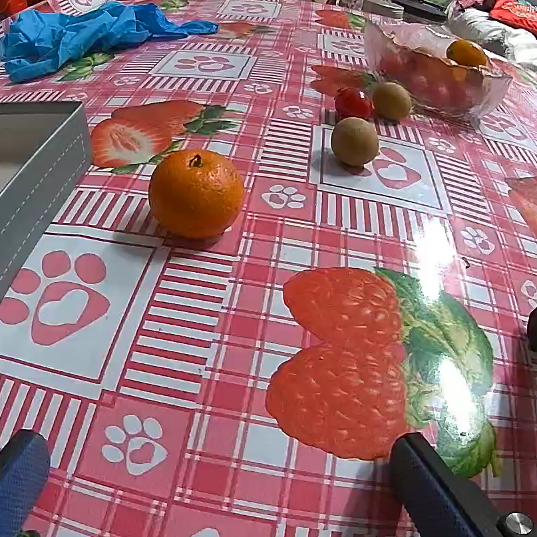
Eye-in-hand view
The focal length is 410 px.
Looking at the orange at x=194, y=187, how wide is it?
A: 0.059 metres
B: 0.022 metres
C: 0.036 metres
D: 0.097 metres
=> C
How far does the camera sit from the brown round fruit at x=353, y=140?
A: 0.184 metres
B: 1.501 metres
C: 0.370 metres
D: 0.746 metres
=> A
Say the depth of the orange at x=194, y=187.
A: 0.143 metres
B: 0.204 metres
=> A
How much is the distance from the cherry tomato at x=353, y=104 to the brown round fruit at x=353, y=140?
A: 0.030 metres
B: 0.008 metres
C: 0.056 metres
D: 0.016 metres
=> C
